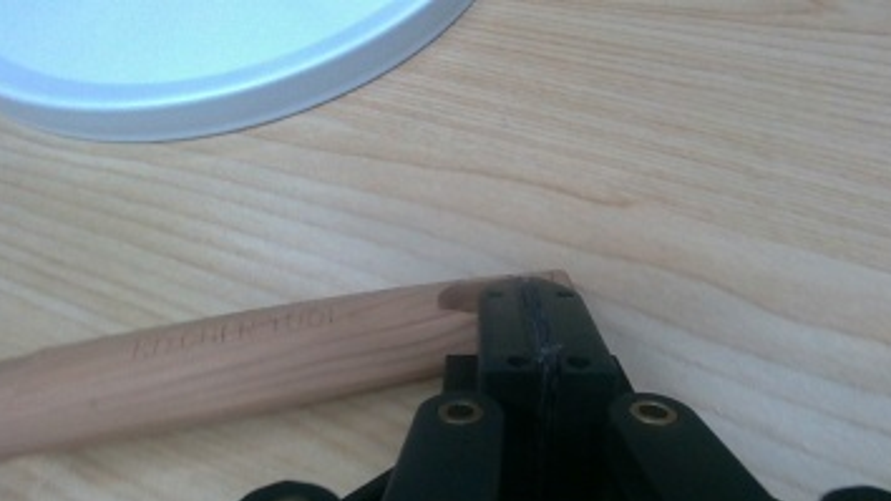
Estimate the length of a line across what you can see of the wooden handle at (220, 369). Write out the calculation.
Actual size ~ 2.1 cm
Endpoints: (212, 319), (228, 418)
Size in the image = sqrt((228 - 212)**2 + (418 - 319)**2) = 100 px
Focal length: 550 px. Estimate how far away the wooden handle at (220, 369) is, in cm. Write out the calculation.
Distance = focal length * actual size / size in the image = 550 * 2.1 / 100 = 11.6 cm
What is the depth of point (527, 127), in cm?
15.4
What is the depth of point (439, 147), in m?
0.153
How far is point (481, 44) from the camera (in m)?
0.171
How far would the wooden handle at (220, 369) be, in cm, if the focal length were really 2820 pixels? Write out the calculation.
Distance = focal length * actual size / size in the image = 2820 * 2.1 / 100 = 59.2 cm
